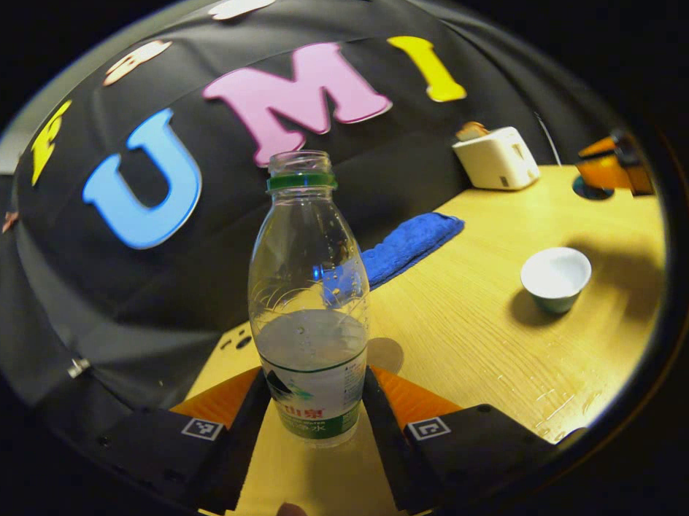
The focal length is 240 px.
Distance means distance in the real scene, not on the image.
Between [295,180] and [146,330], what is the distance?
0.717 m

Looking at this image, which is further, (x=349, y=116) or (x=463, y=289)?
(x=349, y=116)

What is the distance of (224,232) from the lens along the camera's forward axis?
0.456 meters

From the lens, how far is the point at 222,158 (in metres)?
0.389

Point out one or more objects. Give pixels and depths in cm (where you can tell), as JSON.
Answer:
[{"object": "desk", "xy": [491, 339], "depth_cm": 21.0}, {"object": "water bottle", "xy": [309, 310]}]

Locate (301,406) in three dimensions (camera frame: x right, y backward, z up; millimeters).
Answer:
(-21, -102, -91)

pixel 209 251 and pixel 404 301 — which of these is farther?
pixel 209 251

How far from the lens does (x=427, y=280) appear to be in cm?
38.6

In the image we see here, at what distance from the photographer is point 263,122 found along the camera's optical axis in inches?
14.97

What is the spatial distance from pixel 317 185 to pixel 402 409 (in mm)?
123

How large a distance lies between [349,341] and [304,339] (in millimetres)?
21

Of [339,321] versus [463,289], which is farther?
[463,289]

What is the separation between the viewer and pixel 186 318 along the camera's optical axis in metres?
0.514

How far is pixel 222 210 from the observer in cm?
43.4

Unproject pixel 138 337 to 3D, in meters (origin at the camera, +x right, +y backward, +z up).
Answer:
(-0.611, -0.464, -0.270)

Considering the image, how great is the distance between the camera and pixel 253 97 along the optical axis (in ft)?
1.151

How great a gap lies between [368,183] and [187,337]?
0.668m

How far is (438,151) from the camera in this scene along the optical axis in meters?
0.526
